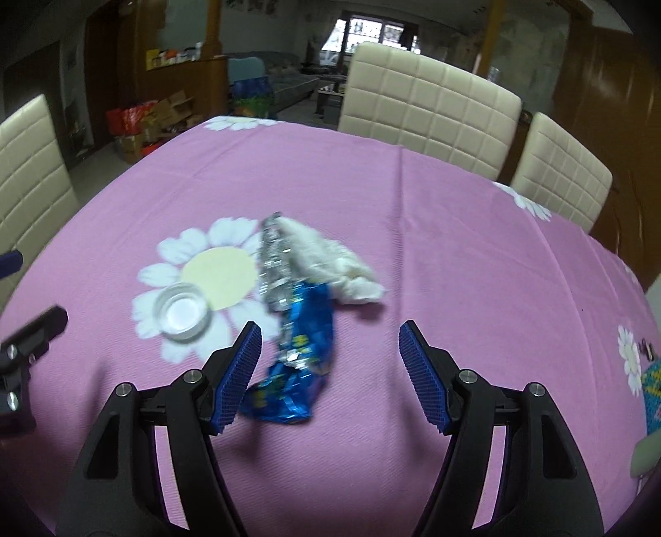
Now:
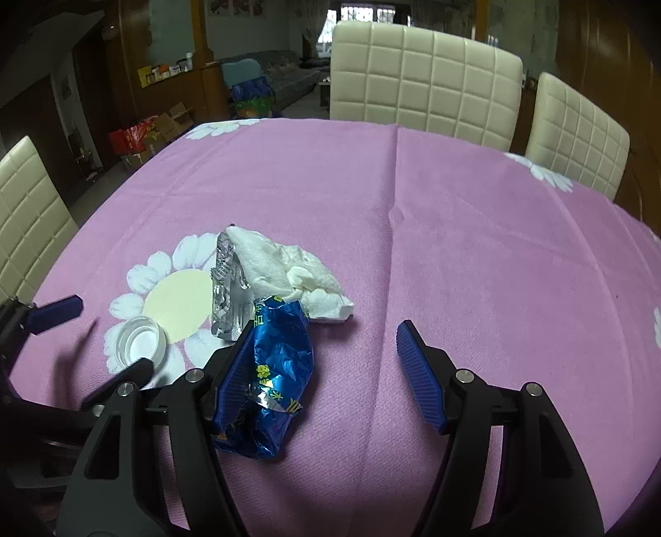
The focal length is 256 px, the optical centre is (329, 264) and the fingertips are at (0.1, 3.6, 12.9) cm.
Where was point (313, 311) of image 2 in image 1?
[359, 294]
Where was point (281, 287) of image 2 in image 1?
[333, 274]
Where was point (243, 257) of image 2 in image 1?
[298, 245]
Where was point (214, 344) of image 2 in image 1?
[259, 313]
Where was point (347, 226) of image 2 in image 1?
[367, 227]
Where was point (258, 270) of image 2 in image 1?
[316, 258]
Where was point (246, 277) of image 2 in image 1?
[300, 263]
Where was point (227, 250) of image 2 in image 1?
[274, 236]
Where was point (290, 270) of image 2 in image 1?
[337, 260]
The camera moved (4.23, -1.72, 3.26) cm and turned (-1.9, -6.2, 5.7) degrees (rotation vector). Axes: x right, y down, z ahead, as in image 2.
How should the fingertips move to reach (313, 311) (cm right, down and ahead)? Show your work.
Match in image 1: (359, 294)
Lens distortion: small
Without the rotation = (359, 294) rotated by (1.9, 6.2, -5.7) degrees = (390, 281)
Parallax in x = 390 - 313 = 77 px
Pixels from centre = 390 - 329 = 61 px
Depth = (focal length × move right - pixels from centre × move ahead) / parallax = (256 × 4.23 - 61 × 3.26) / 77 = (1082.88 - 198.86) / 77 = 884.02 / 77 = 11.5 cm
Right of the camera = (x - centre x) × depth / focal length = (313 - 329) × 11.5 / 256 = -0.7 cm
Down from the camera = (y - centre y) × depth / focal length = (311 - 264) × 11.5 / 256 = 2.1 cm
Offset = (right, down, depth) - fingertips = (-0.7, 2.1, 11.5) - (0.1, 3.6, 12.9) = (-0.8, -1.5, -1.4) cm
If I closed now, would that point be between the fingertips? no
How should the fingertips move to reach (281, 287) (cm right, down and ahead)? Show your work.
Match in image 1: (333, 274)
Lens distortion: small
Without the rotation = (333, 274) rotated by (1.9, 6.2, -5.7) degrees = (361, 264)
Parallax in x = 361 - 281 = 80 px
Pixels from centre = 361 - 329 = 32 px
Depth = (focal length × move right - pixels from centre × move ahead) / parallax = (256 × 4.23 - 32 × 3.26) / 80 = (1082.88 - 104.32) / 80 = 978.56 / 80 = 12.2 cm
Right of the camera = (x - centre x) × depth / focal length = (281 - 329) × 12.2 / 256 = -2.3 cm
Down from the camera = (y - centre y) × depth / focal length = (287 - 264) × 12.2 / 256 = 1.1 cm
Offset = (right, down, depth) - fingertips = (-2.3, 1.1, 12.2) - (0.1, 3.6, 12.9) = (-2.4, -2.5, -0.7) cm
If I closed now, would that point be between the fingertips? no
